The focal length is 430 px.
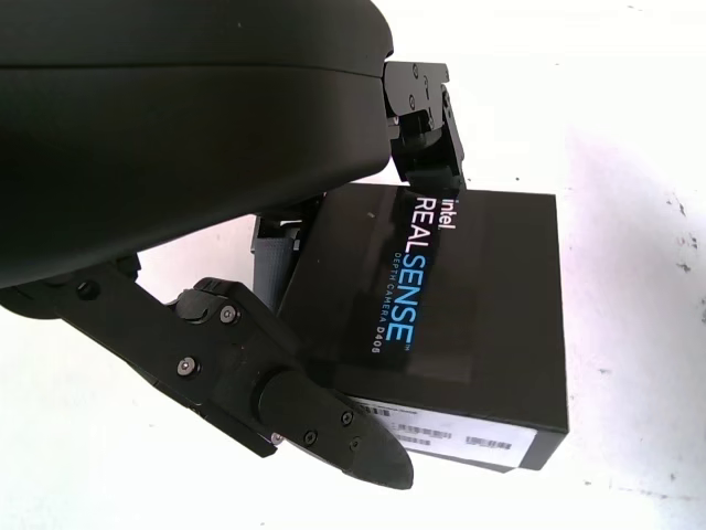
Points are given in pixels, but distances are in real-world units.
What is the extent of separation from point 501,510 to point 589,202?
190mm

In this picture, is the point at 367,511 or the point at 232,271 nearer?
the point at 367,511

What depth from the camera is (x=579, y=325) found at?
0.24 meters

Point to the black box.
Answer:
(463, 321)

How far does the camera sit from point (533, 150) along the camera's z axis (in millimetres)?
299

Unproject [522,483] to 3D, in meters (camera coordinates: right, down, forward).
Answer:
(0.079, 0.103, 0.200)

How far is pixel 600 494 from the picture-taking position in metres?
0.20

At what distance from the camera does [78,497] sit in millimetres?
204

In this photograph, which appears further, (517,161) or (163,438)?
(517,161)

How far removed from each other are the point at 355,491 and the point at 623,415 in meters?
0.14

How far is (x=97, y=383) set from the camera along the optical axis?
0.755 ft

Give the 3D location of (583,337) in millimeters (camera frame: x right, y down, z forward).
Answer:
(126, 42, 234)

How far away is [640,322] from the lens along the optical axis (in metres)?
0.24

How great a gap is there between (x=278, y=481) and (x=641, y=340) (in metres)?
0.20

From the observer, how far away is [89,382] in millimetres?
231

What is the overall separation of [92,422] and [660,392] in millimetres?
292

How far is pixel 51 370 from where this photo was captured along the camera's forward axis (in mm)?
235
